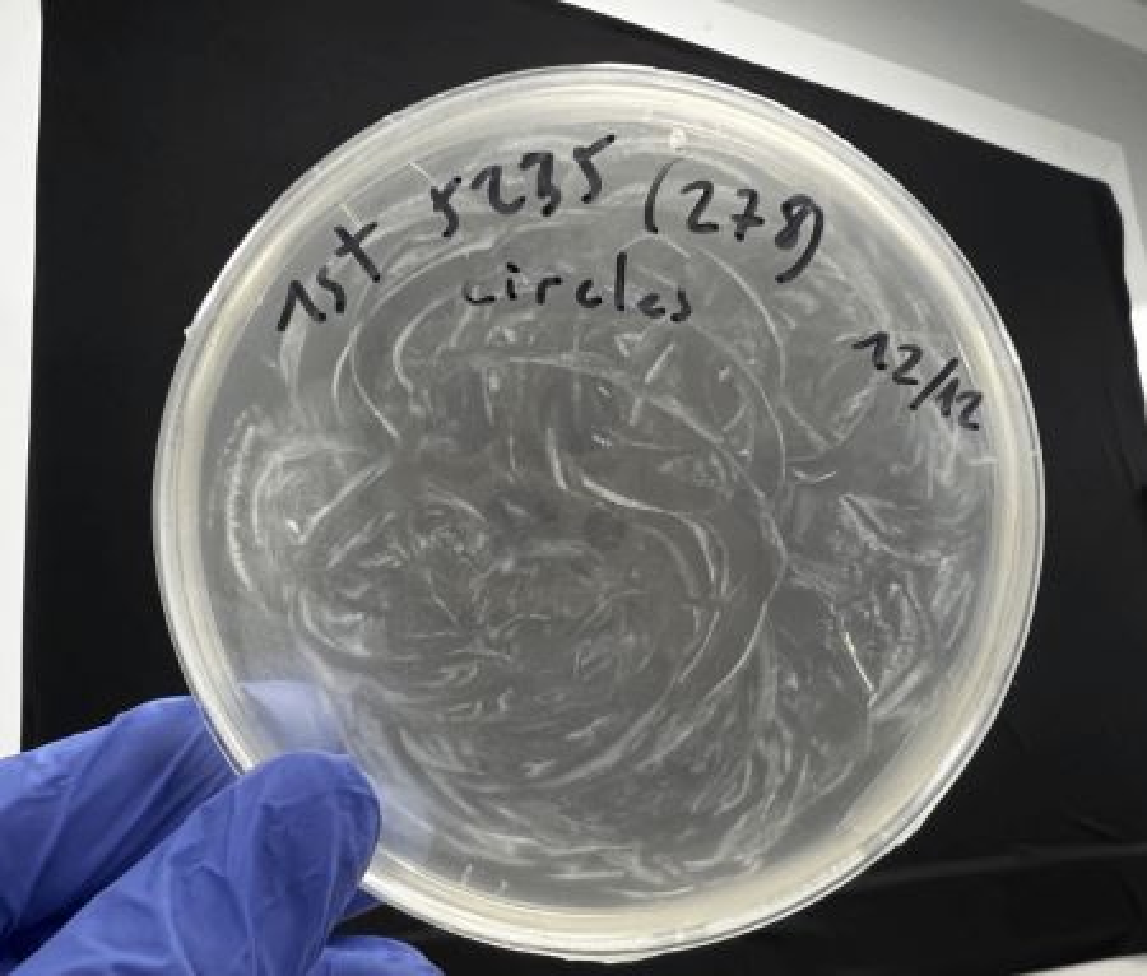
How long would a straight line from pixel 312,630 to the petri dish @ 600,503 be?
around 32 mm
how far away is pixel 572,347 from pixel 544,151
around 20 mm
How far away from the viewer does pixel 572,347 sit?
around 164 mm
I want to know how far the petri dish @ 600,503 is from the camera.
around 164 mm
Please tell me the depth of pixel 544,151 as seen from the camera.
around 161 mm
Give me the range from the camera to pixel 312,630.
around 155 mm
